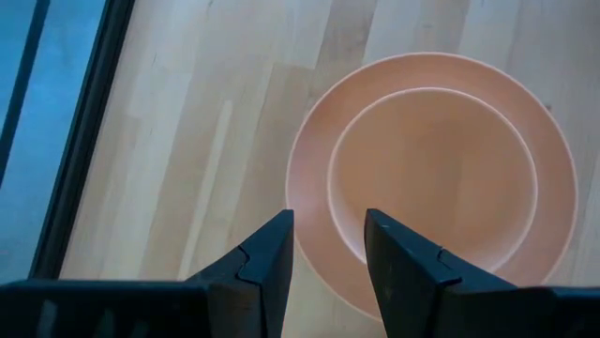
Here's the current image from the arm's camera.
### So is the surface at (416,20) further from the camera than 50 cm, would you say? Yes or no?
No.

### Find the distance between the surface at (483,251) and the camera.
About 28.0 cm.

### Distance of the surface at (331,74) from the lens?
About 31.8 cm.

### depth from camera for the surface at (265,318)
About 6.2 cm.

